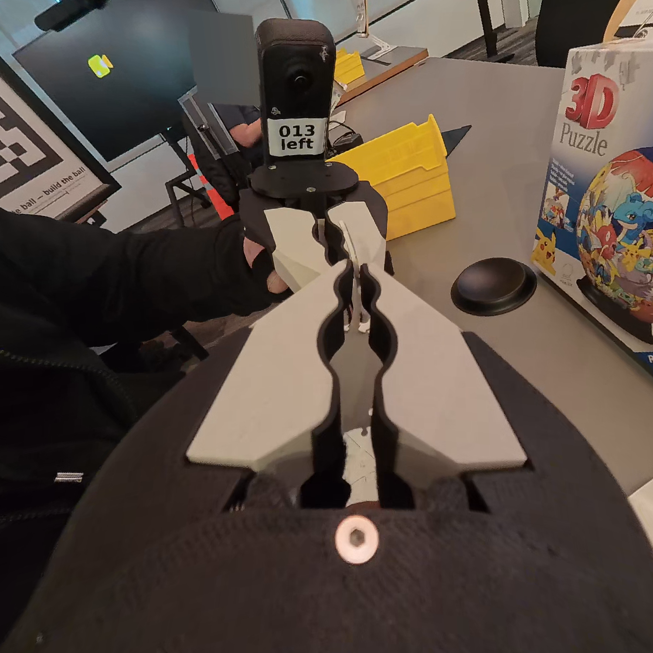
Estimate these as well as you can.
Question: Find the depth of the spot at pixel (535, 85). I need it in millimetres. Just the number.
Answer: 723

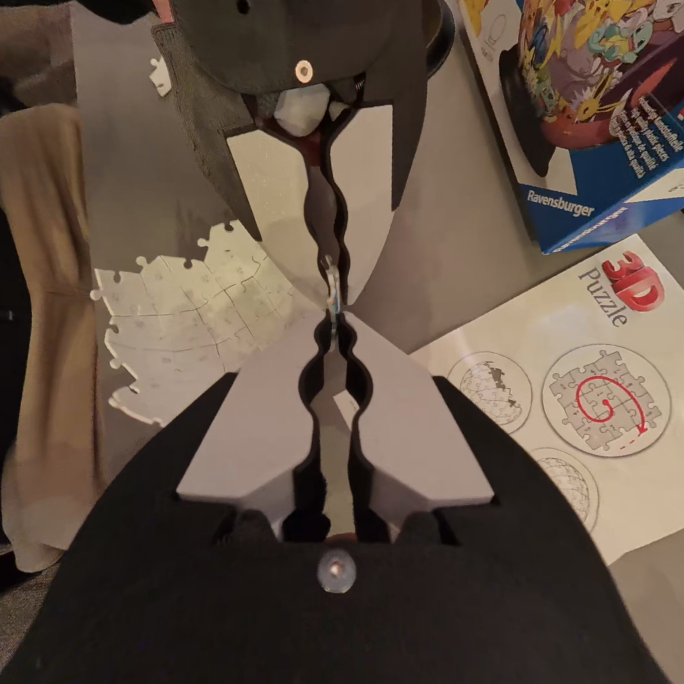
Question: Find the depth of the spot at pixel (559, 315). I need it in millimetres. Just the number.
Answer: 203

